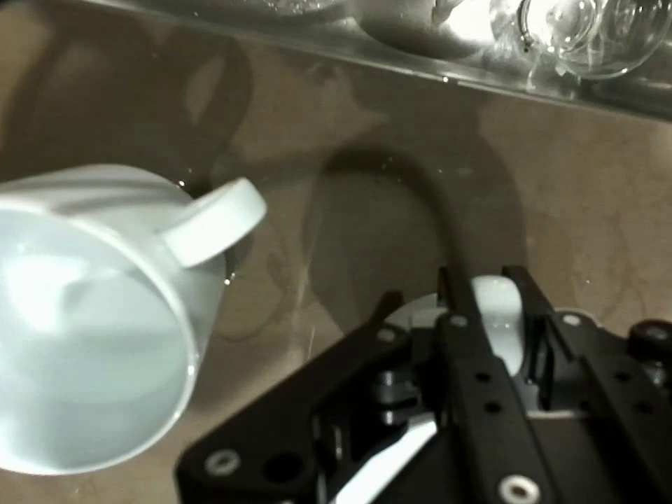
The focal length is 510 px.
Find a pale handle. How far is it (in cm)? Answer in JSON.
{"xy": [222, 215], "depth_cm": 14.6}
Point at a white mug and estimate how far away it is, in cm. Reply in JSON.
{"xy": [98, 214], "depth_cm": 14.2}
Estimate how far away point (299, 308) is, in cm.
22.5
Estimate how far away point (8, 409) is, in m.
0.164
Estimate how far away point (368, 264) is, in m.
0.219
